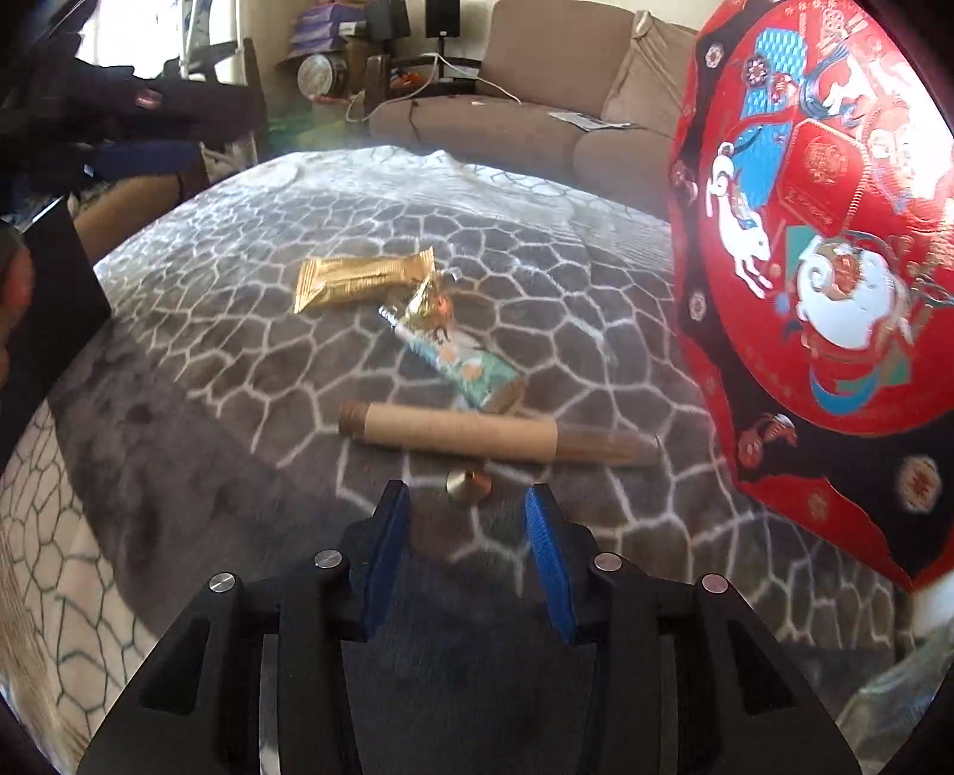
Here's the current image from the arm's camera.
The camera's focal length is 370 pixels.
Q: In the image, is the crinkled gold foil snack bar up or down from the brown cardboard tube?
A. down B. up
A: B
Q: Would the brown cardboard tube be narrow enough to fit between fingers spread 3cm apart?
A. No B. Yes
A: B
